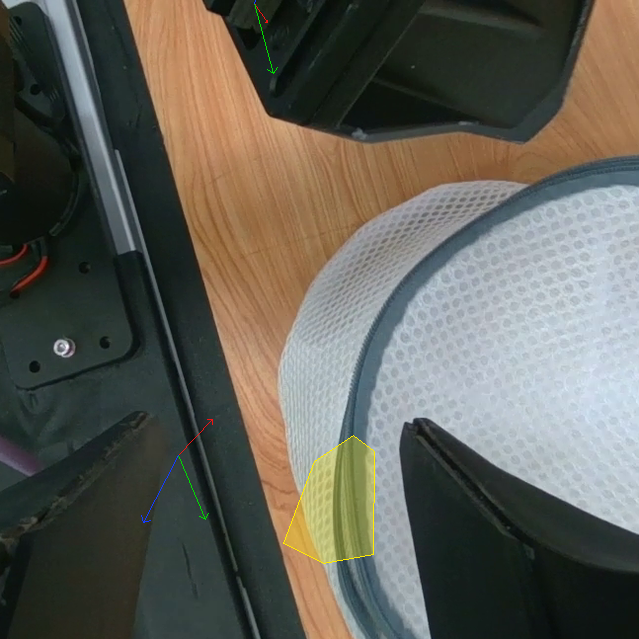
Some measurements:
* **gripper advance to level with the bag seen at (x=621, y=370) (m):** 0.033
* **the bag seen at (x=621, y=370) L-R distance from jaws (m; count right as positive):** 0.101
